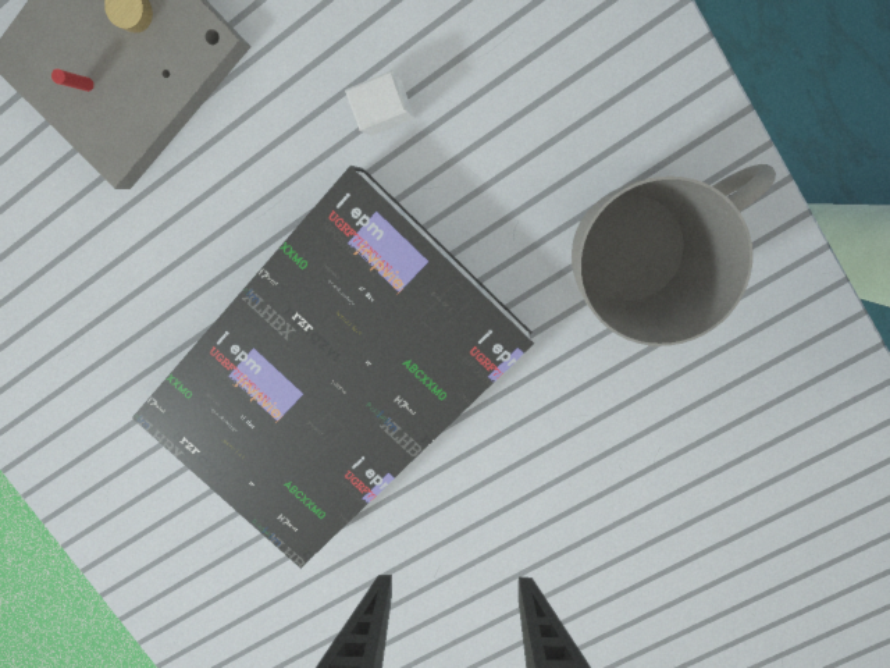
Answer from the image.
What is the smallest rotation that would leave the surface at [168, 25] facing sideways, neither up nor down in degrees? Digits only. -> 90
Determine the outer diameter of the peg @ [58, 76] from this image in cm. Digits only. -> 0.9
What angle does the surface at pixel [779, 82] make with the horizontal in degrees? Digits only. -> 90
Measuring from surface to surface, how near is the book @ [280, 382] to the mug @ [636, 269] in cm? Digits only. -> 4.4
